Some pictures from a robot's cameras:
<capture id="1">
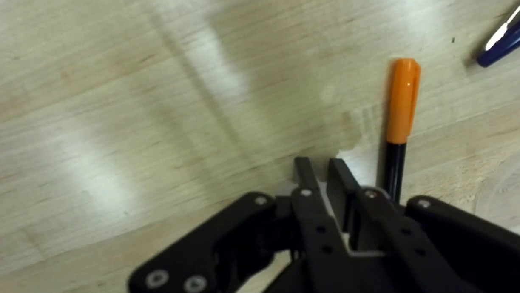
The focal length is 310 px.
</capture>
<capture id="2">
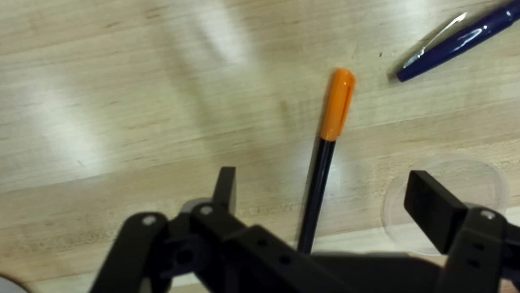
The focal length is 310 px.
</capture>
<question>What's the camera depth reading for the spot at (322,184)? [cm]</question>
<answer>19.9 centimeters</answer>
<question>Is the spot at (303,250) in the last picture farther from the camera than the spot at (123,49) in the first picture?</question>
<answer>Yes</answer>
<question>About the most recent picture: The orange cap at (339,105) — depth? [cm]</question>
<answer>17.8 centimeters</answer>
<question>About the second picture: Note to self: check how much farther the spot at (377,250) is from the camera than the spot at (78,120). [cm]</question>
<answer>4.1 centimeters</answer>
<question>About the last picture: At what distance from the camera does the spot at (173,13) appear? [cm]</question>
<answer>16.5 centimeters</answer>
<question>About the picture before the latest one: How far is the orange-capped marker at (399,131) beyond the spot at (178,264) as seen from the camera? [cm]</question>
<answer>7.0 centimeters</answer>
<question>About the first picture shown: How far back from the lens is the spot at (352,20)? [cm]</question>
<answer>14.5 centimeters</answer>
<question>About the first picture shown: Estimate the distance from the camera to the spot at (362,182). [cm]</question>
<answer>17.5 centimeters</answer>
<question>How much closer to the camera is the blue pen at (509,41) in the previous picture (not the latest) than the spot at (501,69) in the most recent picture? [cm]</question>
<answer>3.9 centimeters</answer>
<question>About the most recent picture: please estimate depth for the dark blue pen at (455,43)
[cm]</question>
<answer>16.1 centimeters</answer>
